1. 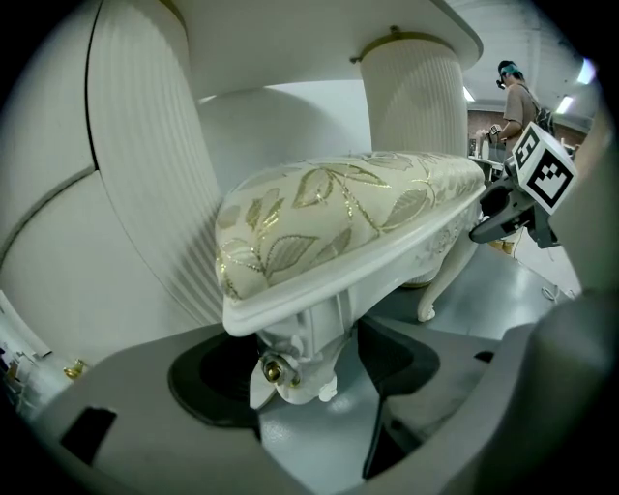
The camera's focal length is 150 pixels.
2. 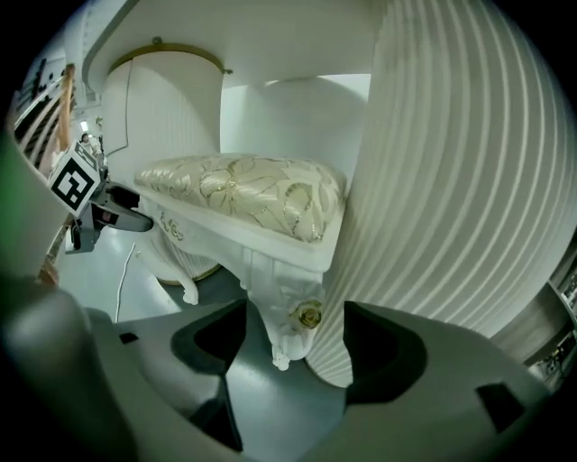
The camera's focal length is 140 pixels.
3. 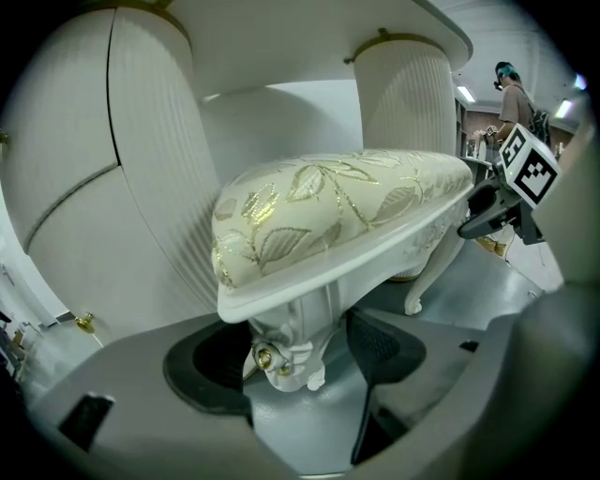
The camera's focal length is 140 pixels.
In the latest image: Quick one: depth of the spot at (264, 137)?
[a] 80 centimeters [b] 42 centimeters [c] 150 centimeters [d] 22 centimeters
b
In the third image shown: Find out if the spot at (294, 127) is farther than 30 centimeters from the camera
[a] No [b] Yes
b
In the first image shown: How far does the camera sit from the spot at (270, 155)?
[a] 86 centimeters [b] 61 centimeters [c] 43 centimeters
c
